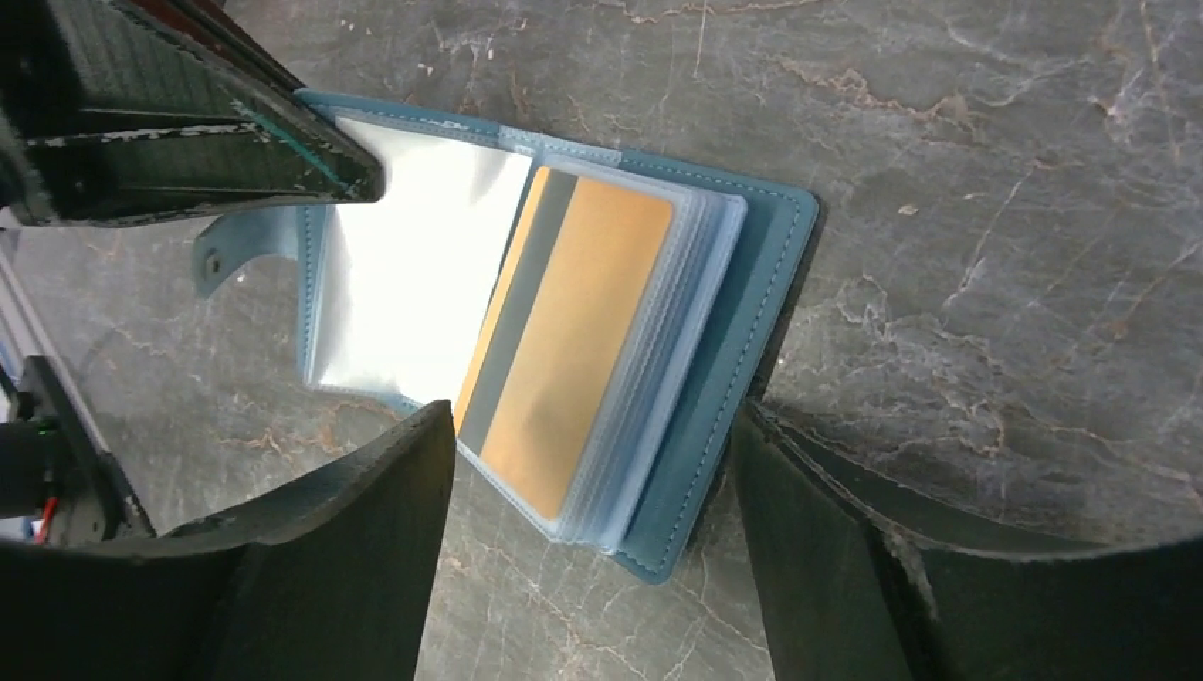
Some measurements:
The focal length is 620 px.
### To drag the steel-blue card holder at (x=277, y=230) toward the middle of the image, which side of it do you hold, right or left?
right

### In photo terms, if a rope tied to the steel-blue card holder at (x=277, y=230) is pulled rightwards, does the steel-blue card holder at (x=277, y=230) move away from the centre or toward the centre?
toward the centre

